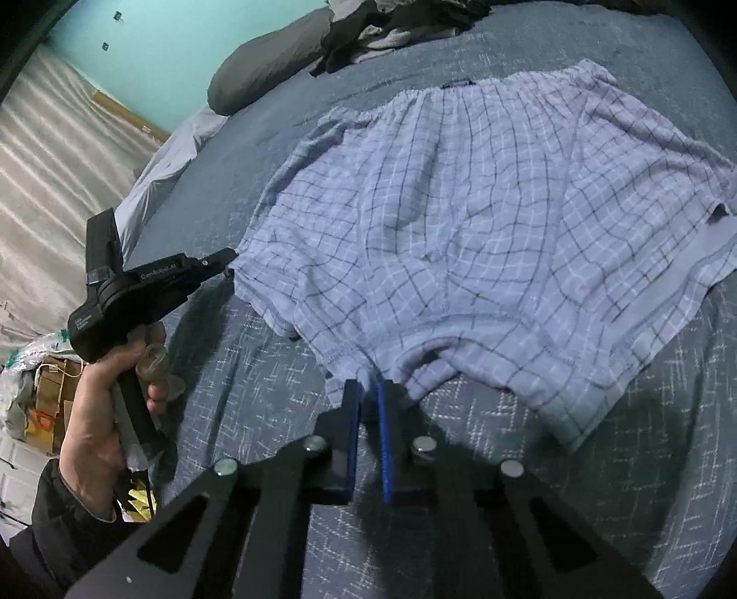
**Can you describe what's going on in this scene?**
A pair of light, checked shorts is laid out on a dark patterned bed cover, with the jaws of a gripper reaching in from the bottom edge. On the left, a hand holds a black device whose tip is at the edge of the fabric. Behind them are a pillow, some piled clothes, a pale curtain and a turquoise wall.

**What distance is the checked shorts at (461, 240) from the camera at? A rough figure will do. Don't use digits.**
Fourteen centimetres

**Can you estimate how far the point at (414, 311) is from the point at (156, 225)? A rough figure will do. Don't use digits.**
Eighty-nine centimetres

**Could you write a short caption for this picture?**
A pair of checked shorts lies spread out on a bed in front of a dark gripper.

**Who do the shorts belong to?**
The photo doesn't show who owns them, so I can't tell.

**Using depth, how far is the point at (484, 159) from the point at (473, 189)? A rough figure will do. Don't use digits.**
Three centimetres

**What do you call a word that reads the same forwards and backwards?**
It's called a palindrome, and "level" is one example.

**Could you work out the distance between the checked shorts at (461, 240) and the point at (395, 349)? A rough figure will do. Don't use digits.**
Seven centimetres

